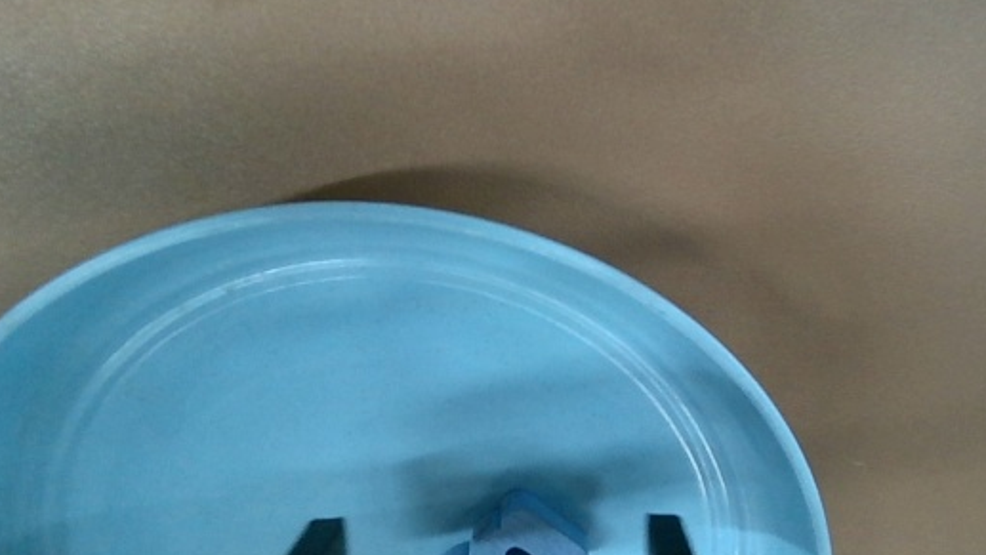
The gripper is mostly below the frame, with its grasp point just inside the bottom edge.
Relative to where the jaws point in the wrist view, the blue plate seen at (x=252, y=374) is 4 cm up.
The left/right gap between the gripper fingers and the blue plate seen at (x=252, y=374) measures 5 cm to the left.
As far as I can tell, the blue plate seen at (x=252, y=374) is 16 cm from the camera.
